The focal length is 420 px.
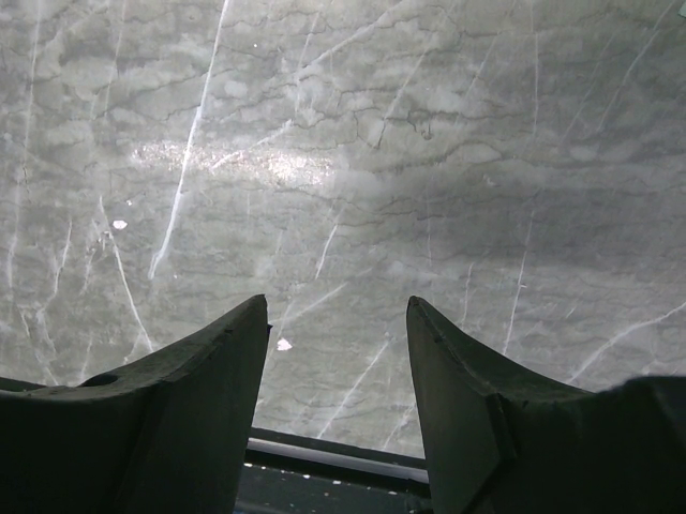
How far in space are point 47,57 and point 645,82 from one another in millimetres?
242

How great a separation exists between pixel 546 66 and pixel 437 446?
0.448 ft

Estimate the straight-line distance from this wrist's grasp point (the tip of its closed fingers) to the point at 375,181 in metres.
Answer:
0.063

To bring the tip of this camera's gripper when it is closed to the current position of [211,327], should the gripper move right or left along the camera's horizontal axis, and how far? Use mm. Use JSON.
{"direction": "left", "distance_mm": 31}

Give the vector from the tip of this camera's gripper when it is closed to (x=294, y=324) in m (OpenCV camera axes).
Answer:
(-0.025, 0.019, 0.078)

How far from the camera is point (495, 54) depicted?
154 mm

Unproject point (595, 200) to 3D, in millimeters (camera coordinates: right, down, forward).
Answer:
(100, -22, 171)

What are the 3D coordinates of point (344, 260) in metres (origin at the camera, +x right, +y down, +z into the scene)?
(-0.003, 0.003, 0.204)

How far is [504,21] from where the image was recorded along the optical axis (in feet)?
0.488

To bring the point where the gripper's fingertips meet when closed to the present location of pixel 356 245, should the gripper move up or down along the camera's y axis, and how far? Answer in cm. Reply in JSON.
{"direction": "up", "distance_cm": 2.3}

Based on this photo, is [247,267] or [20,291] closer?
[247,267]

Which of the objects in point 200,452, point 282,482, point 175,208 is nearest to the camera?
point 200,452

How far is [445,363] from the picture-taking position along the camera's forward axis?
8.7 cm

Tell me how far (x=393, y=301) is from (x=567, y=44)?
12.8 cm

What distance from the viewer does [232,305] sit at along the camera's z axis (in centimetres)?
22.8

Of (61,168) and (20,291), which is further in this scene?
(20,291)

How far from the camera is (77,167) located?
20.5 cm

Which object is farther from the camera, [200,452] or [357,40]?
[357,40]

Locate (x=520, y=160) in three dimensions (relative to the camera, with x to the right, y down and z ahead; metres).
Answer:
(0.068, -0.038, 0.169)

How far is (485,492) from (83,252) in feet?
0.776

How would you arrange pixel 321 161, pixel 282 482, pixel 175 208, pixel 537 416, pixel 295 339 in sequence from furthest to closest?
pixel 282 482 → pixel 295 339 → pixel 175 208 → pixel 321 161 → pixel 537 416

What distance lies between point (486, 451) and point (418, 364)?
5.8 cm

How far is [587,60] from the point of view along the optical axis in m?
0.150

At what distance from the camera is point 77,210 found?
217 mm

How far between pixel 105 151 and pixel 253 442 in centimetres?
20.1

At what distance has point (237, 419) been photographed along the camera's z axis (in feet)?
0.358

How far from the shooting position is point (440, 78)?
6.32 inches
